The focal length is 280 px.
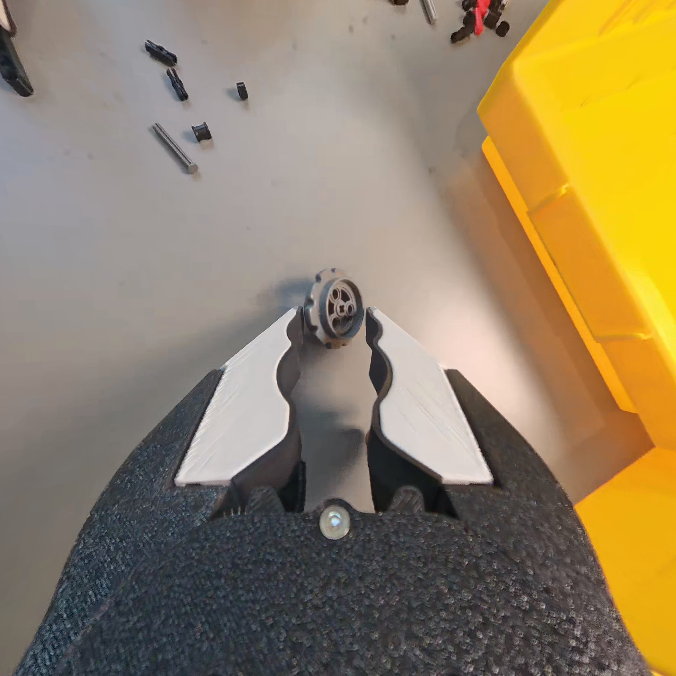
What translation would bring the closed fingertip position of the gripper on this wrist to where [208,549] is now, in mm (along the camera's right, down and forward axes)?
(-22, 50, -105)

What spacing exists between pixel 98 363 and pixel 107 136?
12.1 centimetres

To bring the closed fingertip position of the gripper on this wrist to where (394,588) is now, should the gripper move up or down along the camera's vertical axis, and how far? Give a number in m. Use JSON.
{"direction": "down", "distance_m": 0.053}

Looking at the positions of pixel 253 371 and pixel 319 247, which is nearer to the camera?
pixel 253 371

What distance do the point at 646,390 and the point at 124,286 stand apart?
264 millimetres

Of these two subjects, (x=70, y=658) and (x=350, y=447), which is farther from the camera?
(x=350, y=447)

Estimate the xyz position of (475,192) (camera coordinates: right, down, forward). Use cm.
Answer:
(8.6, -9.1, 17.8)

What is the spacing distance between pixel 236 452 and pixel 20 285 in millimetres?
157

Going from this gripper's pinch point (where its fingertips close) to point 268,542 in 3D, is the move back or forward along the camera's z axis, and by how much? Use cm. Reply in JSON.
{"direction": "back", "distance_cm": 10.4}

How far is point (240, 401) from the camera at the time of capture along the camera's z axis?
0.267 feet

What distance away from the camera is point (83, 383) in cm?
13.8

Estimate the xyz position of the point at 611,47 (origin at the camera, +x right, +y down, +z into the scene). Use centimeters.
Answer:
(14.4, -15.4, 15.0)

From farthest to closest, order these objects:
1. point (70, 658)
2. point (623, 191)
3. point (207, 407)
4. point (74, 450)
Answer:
point (623, 191) > point (74, 450) > point (207, 407) > point (70, 658)

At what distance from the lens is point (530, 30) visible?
12.0cm

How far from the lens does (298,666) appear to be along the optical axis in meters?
0.037

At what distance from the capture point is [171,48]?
0.161 m

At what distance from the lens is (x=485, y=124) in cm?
15.1

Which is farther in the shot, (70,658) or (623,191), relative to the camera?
(623,191)

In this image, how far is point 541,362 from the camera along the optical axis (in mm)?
173

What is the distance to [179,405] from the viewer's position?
80mm

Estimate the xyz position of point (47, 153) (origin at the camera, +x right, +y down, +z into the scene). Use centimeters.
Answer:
(-14.9, -9.5, 14.6)

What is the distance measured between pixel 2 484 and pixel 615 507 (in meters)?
0.299

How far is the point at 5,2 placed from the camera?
14.2 centimetres

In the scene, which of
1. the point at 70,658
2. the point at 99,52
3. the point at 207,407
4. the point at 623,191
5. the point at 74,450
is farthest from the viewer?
the point at 623,191

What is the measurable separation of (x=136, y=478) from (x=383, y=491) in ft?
0.392

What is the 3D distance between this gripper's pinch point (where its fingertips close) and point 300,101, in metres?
0.129

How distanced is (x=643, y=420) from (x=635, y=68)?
217mm
